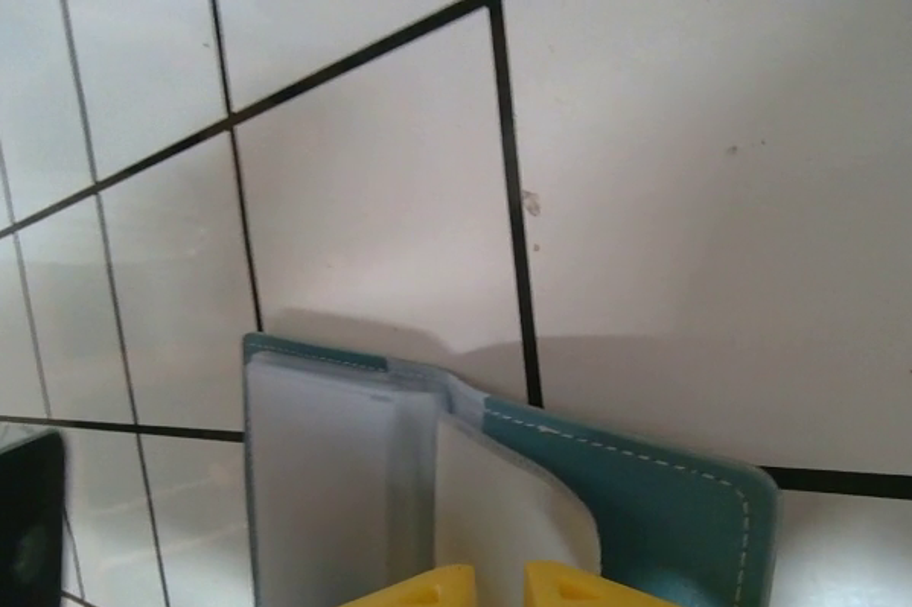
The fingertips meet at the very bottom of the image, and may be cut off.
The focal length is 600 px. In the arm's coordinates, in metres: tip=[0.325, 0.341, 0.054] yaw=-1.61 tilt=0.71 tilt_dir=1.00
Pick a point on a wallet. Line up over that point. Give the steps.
Wallet: pixel (343, 425)
Going straight down, the gripper lands at: (573, 543)
Gap right in the image ≈ -0.061 m
Gap up in the image ≈ 0.016 m
Image right, in the arm's axes = (cos(yaw), sin(yaw)) = (cos(-1.61), sin(-1.61)) = (-0.039, -0.999)
Image up, in the arm's axes = (-sin(yaw), cos(yaw)) = (0.999, -0.039)
Move = gap right × image right + gap up × image up = -0.061 × (-0.039, -0.999) + 0.016 × (0.999, -0.039) = (0.018, 0.060) m
Goal = tip + move = (0.325, 0.341) + (0.018, 0.060) = (0.343, 0.401) m
Distance to move = √(0.018² + 0.060²) = 0.063 m
Lined up before the move (within 0.02 m)? 0.063 ≥ 0.02, so no
